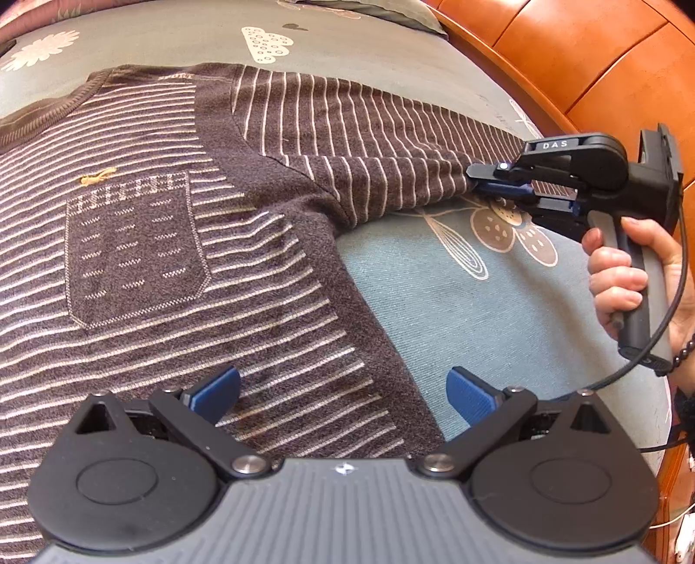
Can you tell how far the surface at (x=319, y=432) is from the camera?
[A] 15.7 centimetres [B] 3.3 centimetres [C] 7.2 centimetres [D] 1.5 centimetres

[A]

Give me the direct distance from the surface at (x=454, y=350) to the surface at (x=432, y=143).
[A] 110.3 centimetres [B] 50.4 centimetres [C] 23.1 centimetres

[C]

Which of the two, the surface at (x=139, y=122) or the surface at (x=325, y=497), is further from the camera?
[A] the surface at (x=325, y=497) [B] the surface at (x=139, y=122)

[B]

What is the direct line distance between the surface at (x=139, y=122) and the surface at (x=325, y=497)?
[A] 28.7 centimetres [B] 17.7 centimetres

[A]

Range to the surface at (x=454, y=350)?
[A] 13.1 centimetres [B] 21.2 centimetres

[B]

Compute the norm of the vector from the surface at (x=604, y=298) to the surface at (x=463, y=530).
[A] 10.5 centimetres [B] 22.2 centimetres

[B]

